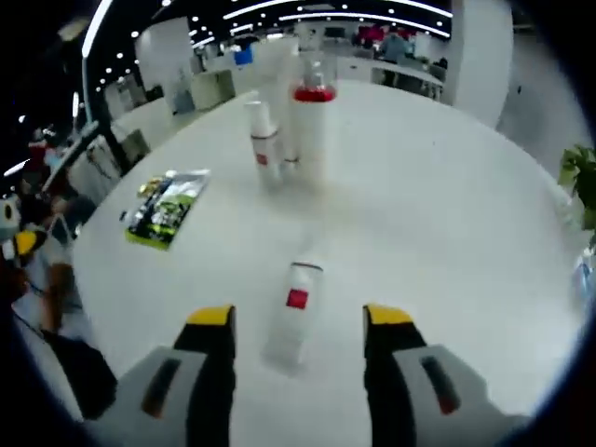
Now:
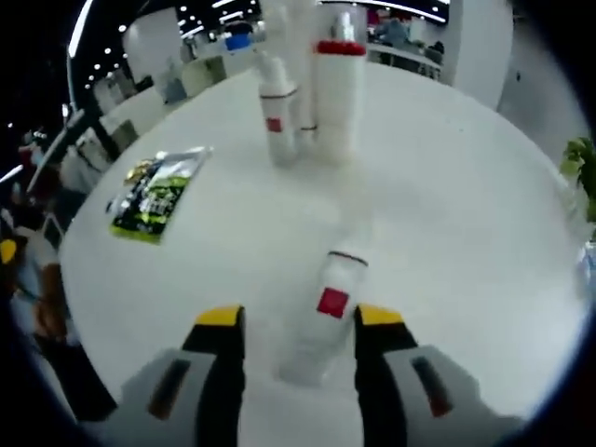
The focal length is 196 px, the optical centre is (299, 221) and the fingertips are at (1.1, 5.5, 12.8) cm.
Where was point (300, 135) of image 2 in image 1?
[284, 166]
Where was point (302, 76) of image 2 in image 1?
[284, 118]
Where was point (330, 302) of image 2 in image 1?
[295, 299]
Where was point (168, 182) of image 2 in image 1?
[176, 199]
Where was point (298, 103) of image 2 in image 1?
[281, 140]
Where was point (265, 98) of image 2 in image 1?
[254, 138]
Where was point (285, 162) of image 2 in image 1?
[273, 188]
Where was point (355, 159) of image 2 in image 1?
[331, 185]
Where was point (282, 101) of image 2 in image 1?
[266, 142]
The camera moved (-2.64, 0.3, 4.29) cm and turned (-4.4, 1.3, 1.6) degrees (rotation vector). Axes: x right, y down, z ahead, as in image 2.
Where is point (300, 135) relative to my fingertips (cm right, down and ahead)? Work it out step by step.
Same point in image 1: (284, 166)
Lens distortion: small
With the camera's turn undone = (284, 166) rotated by (4.4, -1.3, -1.6) degrees = (277, 150)
Shift in x = 277 - 300 = -23 px
Pixels from centre = 277 - 299 = -22 px
Depth = (focal length * move right - pixels from centre * move ahead) / shift = (196 * (-2.64) - (-22) * 4.29) / (-23) = (-517.44 - (-94.38)) / (-23) = -423.06 / (-23) = 18.4 cm
Right of the camera: about 0.1 cm
Down from the camera: about -8.7 cm
Offset = (right, down, depth) - fingertips = (0.1, -8.7, 18.4) - (1.1, 5.5, 12.8) = (-1.0, -14.2, 5.6) cm
Between the fingers? no
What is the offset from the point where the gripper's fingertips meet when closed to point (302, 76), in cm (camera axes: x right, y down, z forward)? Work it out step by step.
Same point in image 1: (284, 118)
Lens distortion: too large to triangulate
Depth: about 13.9 cm
Right of the camera: about 0.2 cm
Down from the camera: about -12.9 cm
Offset = (right, down, depth) - fingertips = (0.2, -12.9, 13.9) - (1.1, 5.5, 12.8) = (-0.9, -18.4, 1.1) cm
Between the fingers? no
